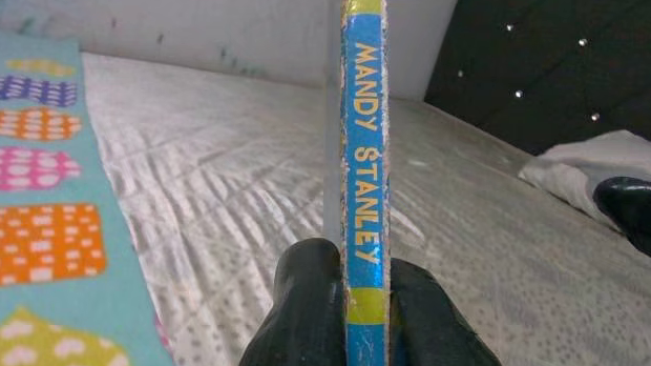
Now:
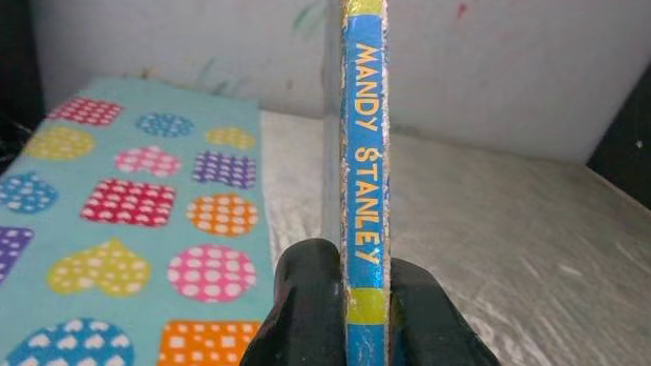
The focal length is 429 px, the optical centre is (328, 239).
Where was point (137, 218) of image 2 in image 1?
out of view
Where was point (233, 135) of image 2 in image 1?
[46, 65]
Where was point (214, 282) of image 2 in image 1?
[22, 175]
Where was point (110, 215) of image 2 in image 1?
out of view
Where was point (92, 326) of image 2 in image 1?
out of view
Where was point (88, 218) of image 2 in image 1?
out of view
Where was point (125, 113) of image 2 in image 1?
out of view
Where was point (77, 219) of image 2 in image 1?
out of view
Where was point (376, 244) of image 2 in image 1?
moved
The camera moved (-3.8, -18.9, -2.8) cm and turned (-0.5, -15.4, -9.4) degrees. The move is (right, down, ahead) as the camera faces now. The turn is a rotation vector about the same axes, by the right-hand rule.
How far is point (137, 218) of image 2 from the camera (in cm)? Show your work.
In image 1: out of view, so can't triangulate
Estimated depth ≈ 68.8 cm
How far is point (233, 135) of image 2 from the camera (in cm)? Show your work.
In image 1: (46, 65)
Lens distortion: small
Corrected for the turn = (46, 65) rotated by (0.5, 15.4, 9.4) degrees = (216, 51)
Disparity in y = 51 − 135 = -84 px
Pixels from centre = 51 − 239 = -188 px
Depth = (focal length × move down − pixels from centre × move ahead) / disparity = (429 × (-18.9) − (-188) × (-2.8)) / (-84) = (-8108.1 − 526.4) / (-84) = -8634.5 / (-84) = 102.8 cm
